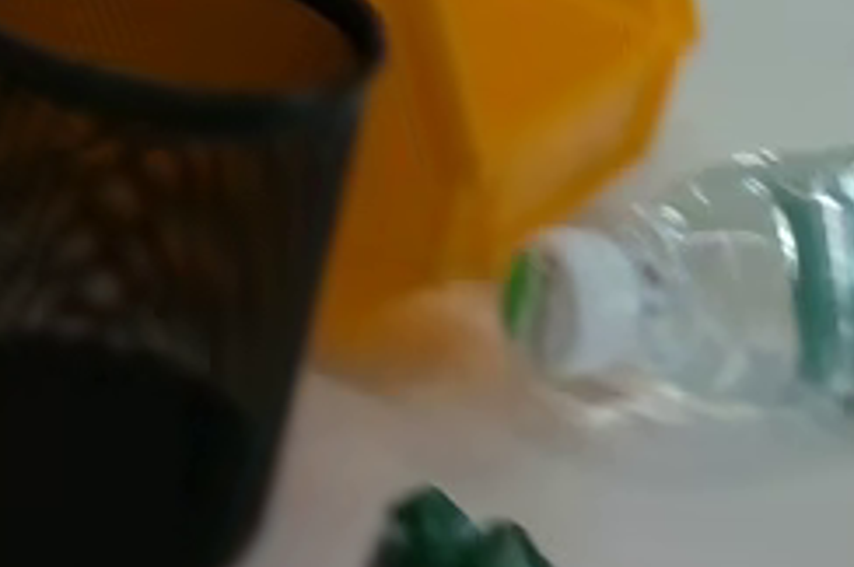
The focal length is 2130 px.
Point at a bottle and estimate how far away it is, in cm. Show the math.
Position in the image: (848, 278)
Opposite edges: (806, 155), (825, 403)
Apparent size = √((825 - 806)² + (403 - 155)²) = 249 px
True size ≈ 5.9 cm
Distance from the camera = focal length × true size / apparent size = 2130 × 5.9 / 249 = 50.5 cm
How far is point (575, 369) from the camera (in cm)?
46.7
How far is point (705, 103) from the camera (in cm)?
69.3
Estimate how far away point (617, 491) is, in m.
0.465
